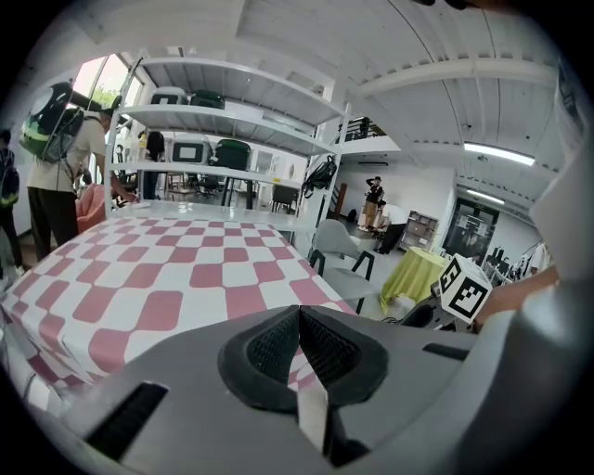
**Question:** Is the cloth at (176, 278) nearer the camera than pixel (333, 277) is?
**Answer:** yes

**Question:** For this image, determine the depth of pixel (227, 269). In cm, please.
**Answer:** Pixel (227, 269) sits about 29.4 centimetres away.

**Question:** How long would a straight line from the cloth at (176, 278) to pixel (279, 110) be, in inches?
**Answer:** It's about 74.5 inches.

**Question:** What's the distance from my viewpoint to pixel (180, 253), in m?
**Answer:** Approximately 0.296 metres.

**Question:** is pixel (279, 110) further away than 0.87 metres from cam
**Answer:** yes

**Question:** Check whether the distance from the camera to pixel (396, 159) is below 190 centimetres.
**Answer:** no

